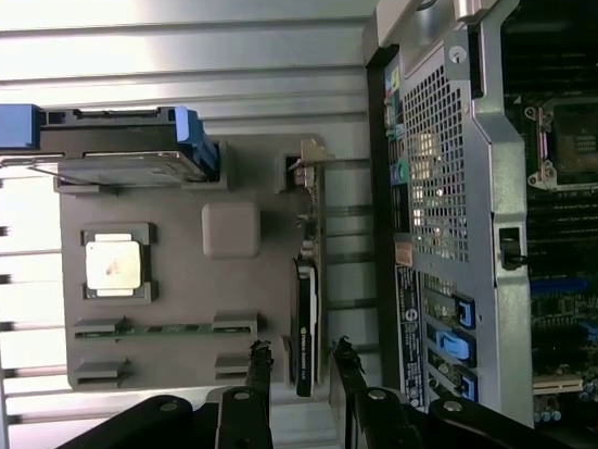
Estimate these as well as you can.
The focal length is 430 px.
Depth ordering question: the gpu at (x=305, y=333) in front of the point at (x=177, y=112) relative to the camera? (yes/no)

No.

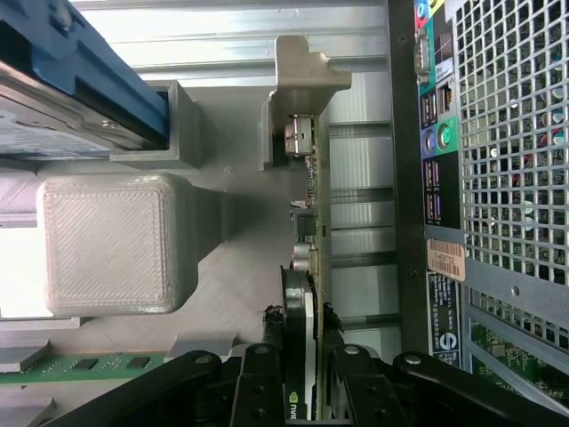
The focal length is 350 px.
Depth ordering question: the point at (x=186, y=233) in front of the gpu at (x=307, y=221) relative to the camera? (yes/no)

Yes.

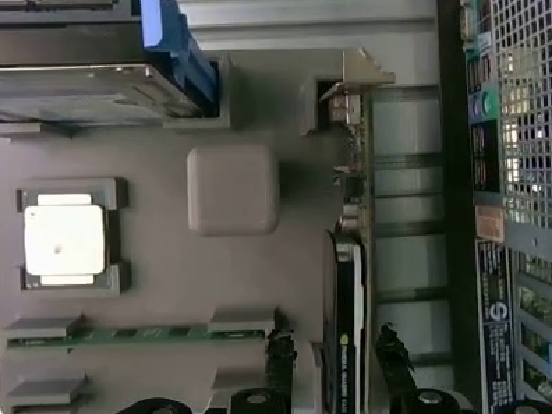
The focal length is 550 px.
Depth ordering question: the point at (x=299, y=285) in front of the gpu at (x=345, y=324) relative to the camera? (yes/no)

No.

